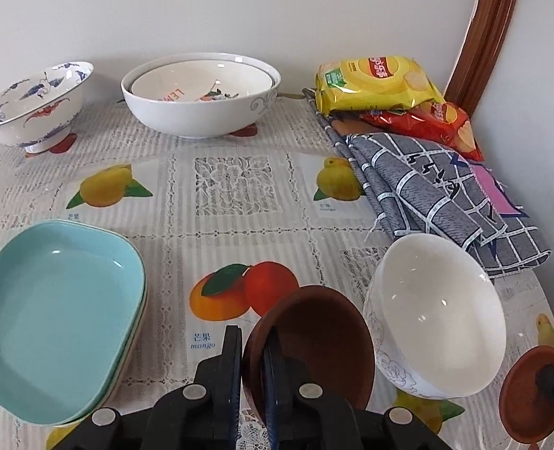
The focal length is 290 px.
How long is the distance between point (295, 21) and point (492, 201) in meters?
0.391

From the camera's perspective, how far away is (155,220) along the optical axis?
0.244m

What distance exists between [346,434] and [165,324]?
16.4 centimetres

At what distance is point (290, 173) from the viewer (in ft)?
1.013

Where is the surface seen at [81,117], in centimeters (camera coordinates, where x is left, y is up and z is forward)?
(29.3, 17.8, 35.7)

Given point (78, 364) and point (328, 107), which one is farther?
point (328, 107)

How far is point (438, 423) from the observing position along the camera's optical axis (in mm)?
163

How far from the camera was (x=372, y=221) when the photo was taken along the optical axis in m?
0.289

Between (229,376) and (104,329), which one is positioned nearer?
(229,376)

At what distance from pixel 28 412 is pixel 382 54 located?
2.166ft

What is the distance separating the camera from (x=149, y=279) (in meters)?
0.206

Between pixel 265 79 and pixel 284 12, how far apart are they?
5.92 inches

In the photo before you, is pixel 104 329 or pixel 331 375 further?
pixel 104 329

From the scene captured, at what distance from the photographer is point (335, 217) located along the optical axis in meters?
0.281

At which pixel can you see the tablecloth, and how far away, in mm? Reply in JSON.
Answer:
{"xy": [235, 187], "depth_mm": 286}

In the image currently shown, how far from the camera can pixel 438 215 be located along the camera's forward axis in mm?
226

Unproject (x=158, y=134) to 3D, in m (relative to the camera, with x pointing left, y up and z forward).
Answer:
(0.145, 0.118, 0.336)

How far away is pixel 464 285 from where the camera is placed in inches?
7.86

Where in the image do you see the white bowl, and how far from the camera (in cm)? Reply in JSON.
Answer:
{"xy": [437, 315], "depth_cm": 21.3}
